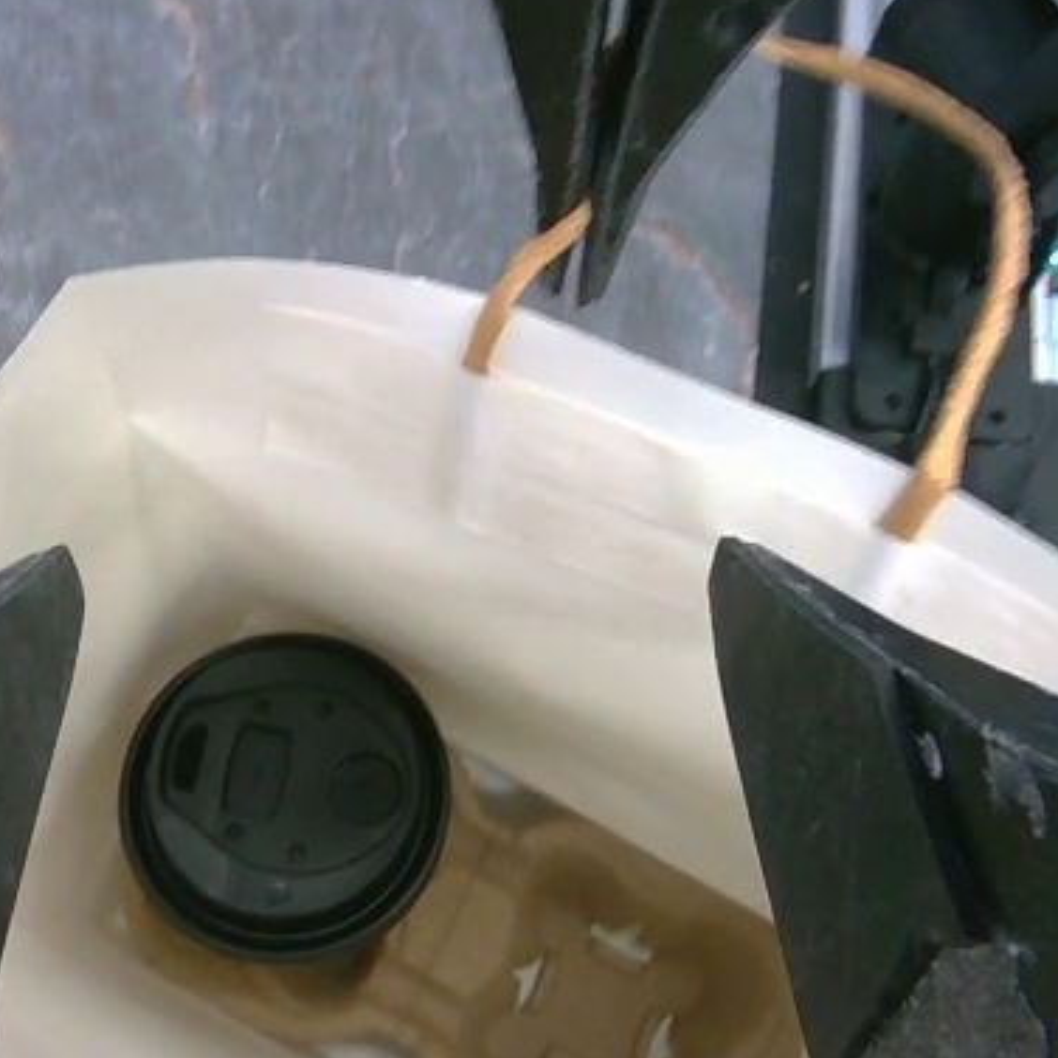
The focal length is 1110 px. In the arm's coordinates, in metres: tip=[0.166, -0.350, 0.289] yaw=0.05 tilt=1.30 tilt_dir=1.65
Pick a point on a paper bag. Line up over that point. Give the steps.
Paper bag: pixel (260, 445)
Going straight down, the gripper lands at: (476, 779)
Offset right in the picture ~ -0.035 m
Offset up in the picture ~ 0.048 m
Picture right, in the arm's axes = (cos(yaw), sin(yaw)) = (cos(0.05), sin(0.05)) = (0.999, 0.050)
Picture up, in the arm's axes = (-sin(yaw), cos(yaw)) = (-0.050, 0.999)
Move = offset right * picture right + offset up * picture up = -0.035 * (0.999, 0.050) + 0.048 * (-0.050, 0.999) = (-0.037, 0.046) m
New position = tip + move = (0.166, -0.350) + (-0.037, 0.046) = (0.129, -0.304) m
Length of the move = sqrt((-0.037)**2 + 0.046**2) = 0.059 m
Lined up already (within 0.02 m)? 0.059 >= 0.02, so no
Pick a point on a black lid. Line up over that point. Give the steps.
Black lid: pixel (285, 786)
Going straight down, the gripper lands at: (476, 779)
Offset right in the picture ~ -0.046 m
Offset up in the picture ~ -0.010 m
Picture right, in the arm's axes = (cos(yaw), sin(yaw)) = (cos(0.05), sin(0.05)) = (0.999, 0.050)
Picture up, in the arm's axes = (-sin(yaw), cos(yaw)) = (-0.050, 0.999)
Move = offset right * picture right + offset up * picture up = -0.046 * (0.999, 0.050) + (-0.010) * (-0.050, 0.999) = (-0.045, -0.012) m
New position = tip + move = (0.166, -0.350) + (-0.045, -0.012) = (0.121, -0.362) m
Length of the move = sqrt((-0.045)**2 + (-0.012)**2) = 0.047 m
Lined up already (within 0.02 m)? 0.047 >= 0.02, so no
